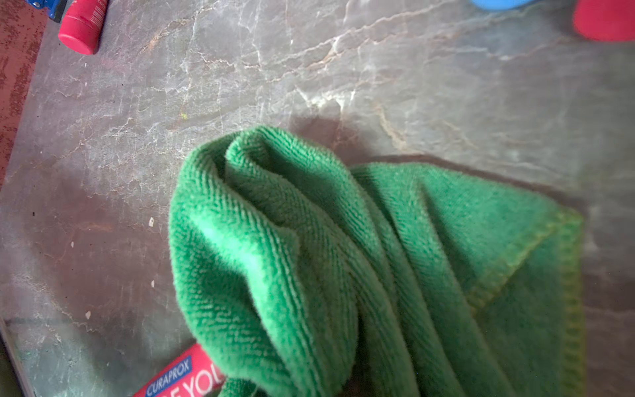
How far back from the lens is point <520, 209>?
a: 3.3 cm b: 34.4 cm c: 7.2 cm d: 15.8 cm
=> c
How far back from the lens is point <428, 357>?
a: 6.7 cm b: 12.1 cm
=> a
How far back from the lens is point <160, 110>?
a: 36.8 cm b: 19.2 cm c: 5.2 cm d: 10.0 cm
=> b
